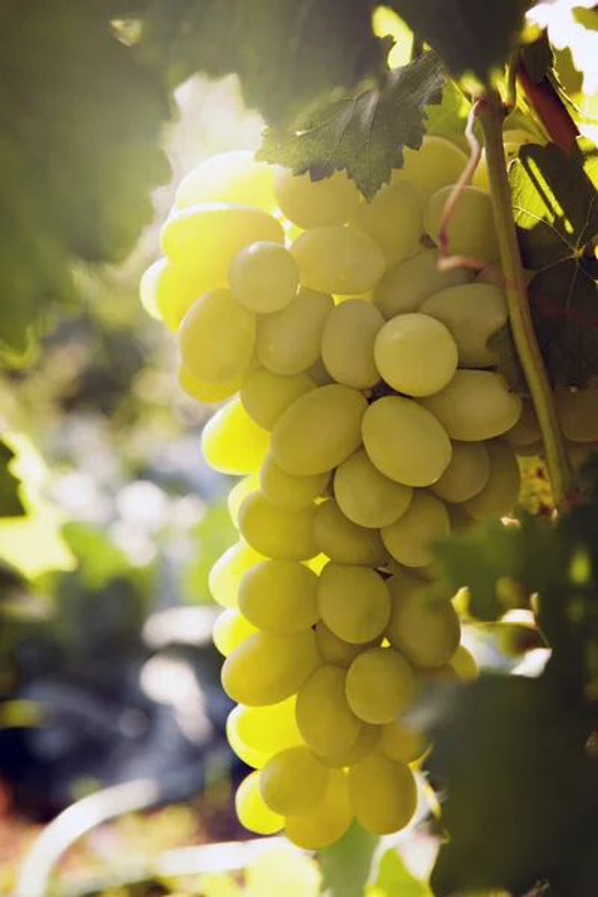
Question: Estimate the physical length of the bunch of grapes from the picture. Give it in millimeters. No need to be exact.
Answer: That's around 199 mm.

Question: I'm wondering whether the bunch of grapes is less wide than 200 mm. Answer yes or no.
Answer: Yes

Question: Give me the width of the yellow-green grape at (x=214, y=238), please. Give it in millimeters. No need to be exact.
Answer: Something like 24 mm.

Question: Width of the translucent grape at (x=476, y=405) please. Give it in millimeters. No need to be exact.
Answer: Approximately 20 mm.

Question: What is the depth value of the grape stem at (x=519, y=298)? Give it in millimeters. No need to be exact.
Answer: About 356 mm from the camera.

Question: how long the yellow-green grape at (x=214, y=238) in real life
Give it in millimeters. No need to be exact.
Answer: I'd put the yellow-green grape at (x=214, y=238) at 36 mm.

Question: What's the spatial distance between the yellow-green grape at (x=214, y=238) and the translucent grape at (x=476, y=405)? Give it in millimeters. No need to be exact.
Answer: Best guess: 92 mm.

